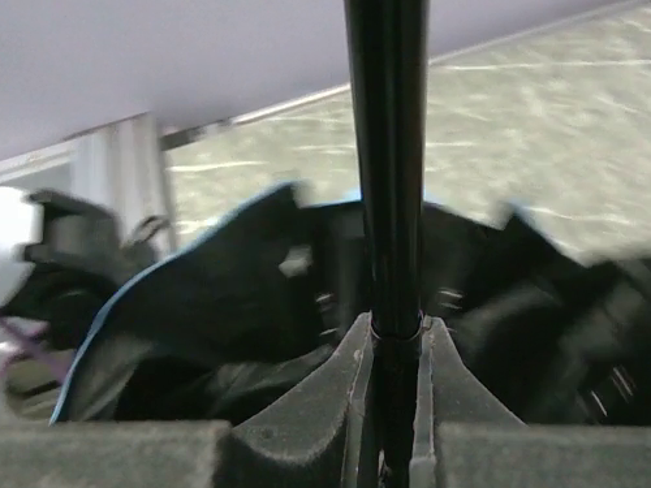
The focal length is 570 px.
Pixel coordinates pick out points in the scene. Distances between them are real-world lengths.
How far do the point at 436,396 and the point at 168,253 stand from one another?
51.3cm

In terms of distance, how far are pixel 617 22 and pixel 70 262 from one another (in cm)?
65.1

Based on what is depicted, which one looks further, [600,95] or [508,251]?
[600,95]

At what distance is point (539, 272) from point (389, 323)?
19.4 centimetres

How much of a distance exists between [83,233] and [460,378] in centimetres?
35.4

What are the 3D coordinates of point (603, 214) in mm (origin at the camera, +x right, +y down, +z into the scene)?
(260, -29, 495)

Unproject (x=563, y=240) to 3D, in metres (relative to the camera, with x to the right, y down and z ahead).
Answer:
(0.216, -0.004, 0.488)

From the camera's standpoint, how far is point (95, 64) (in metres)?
0.651

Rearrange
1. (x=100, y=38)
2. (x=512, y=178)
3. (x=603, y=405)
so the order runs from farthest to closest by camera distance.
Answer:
(x=100, y=38)
(x=512, y=178)
(x=603, y=405)

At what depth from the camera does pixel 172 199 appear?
620 millimetres

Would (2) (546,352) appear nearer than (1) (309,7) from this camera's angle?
Yes

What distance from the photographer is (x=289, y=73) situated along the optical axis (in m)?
0.697

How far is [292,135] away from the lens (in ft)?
2.117

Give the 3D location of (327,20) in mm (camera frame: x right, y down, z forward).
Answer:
(4, -253, 654)

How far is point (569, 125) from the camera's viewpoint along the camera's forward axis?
569 mm

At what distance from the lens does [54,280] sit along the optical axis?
15.11 inches

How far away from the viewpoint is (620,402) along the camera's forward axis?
233 mm

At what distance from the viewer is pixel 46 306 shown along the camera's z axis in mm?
396

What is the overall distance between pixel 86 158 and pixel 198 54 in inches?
6.70

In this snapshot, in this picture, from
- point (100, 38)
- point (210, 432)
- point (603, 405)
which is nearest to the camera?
point (210, 432)

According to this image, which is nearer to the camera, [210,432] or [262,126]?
[210,432]

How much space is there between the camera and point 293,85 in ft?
2.329

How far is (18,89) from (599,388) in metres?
0.652
